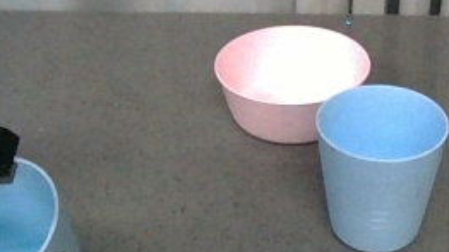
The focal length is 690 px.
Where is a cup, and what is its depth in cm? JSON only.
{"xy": [379, 132], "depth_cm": 43.6}
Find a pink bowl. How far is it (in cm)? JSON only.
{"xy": [276, 72], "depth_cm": 57.7}
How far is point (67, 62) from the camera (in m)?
0.621
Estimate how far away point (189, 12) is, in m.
0.709
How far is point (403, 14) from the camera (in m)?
0.703
